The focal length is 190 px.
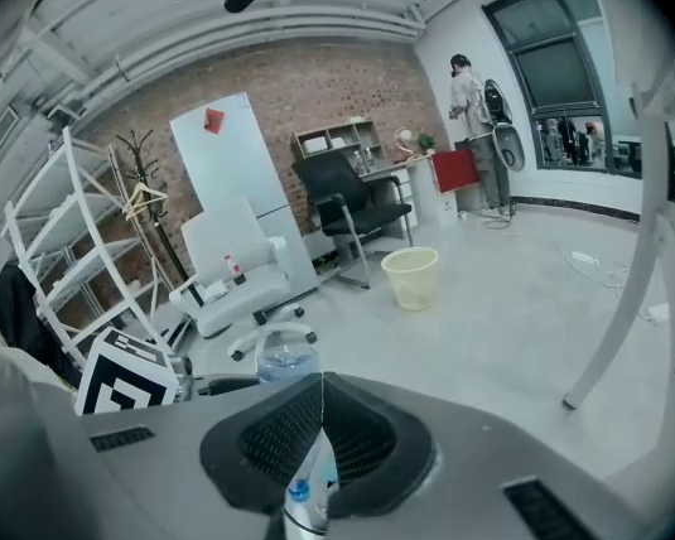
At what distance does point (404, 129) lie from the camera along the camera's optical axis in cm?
200.0

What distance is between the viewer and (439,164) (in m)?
1.561

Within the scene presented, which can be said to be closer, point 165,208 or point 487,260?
point 487,260

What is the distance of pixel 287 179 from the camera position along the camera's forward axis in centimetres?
168.2

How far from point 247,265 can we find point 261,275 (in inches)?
8.28

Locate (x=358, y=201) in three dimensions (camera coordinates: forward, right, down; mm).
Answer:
(1466, 172, -541)

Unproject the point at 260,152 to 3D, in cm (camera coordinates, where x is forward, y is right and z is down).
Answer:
(103.5, -46.3, -74.2)

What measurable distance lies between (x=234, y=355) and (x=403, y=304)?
968mm

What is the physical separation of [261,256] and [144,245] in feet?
4.203

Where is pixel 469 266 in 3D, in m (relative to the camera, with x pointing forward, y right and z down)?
(1.101, 0.843, -0.029)

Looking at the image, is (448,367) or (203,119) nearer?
(448,367)

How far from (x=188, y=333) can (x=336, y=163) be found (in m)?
2.022

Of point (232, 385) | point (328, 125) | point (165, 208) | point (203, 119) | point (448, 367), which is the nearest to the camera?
point (232, 385)

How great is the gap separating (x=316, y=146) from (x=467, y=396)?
6.404 ft

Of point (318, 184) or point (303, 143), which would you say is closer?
point (318, 184)

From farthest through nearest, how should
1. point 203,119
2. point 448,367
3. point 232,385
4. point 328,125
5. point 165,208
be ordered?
point 328,125
point 165,208
point 203,119
point 448,367
point 232,385

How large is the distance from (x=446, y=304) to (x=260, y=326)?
97.3 cm

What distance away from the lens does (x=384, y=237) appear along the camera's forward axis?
2.112 meters

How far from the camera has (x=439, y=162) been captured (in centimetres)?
155.6

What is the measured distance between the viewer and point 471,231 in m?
1.557

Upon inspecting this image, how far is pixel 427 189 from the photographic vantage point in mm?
1739

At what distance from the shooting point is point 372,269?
1.509 metres

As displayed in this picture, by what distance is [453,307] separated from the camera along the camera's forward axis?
84.8 centimetres
